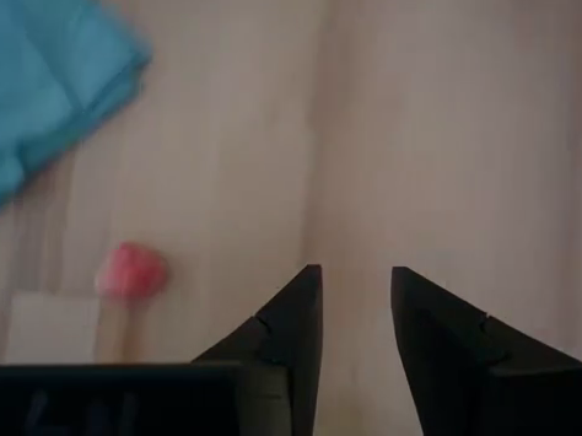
What vertical jog, in the gripper frame, puts the fingertips in line with the light blue cloth at (36, 59) (cm)? A rough figure will do. Tell me briefly. Estimate: 6 centimetres up.
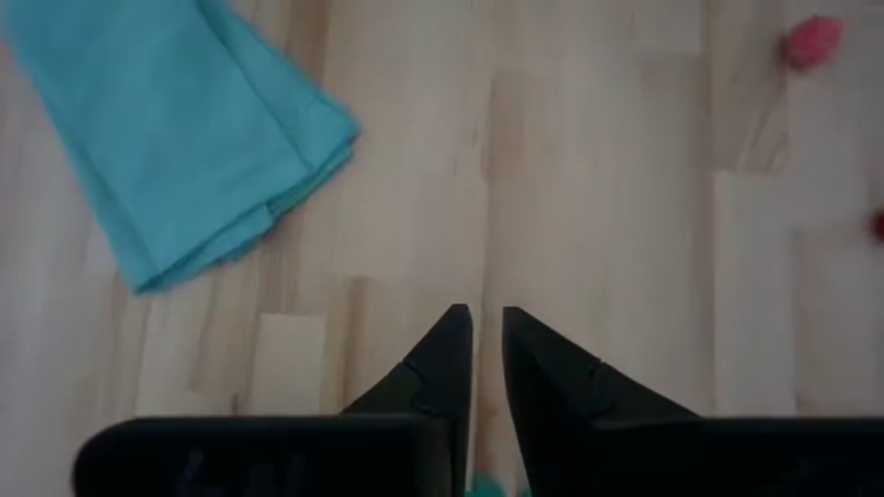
What vertical jog, in the gripper frame, puts the fingertips in line with the light blue cloth at (207, 137) (cm)? A rough figure will do. Tell me briefly. Estimate: 3 centimetres up.
